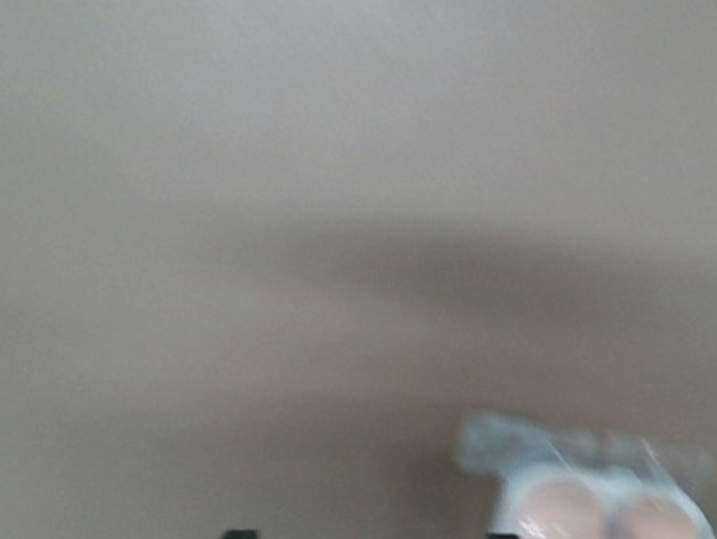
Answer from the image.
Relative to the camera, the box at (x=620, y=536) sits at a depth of 13.0 in.
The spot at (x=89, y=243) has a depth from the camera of 14.3 in.
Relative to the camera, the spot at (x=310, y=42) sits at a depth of 13.2 in.
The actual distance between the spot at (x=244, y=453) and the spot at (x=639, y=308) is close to 8.5 in.
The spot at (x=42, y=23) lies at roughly 13.4 in from the camera.
